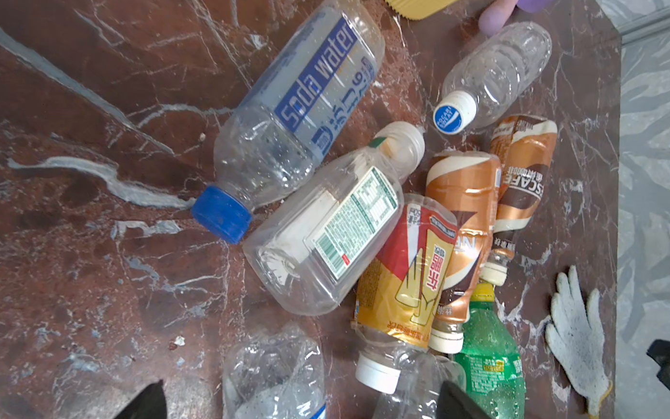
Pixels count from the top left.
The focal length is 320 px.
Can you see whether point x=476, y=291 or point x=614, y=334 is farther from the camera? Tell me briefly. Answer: Point x=614, y=334, by depth.
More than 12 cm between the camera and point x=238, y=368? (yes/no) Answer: yes
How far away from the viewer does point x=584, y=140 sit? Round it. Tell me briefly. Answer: Approximately 58 cm.
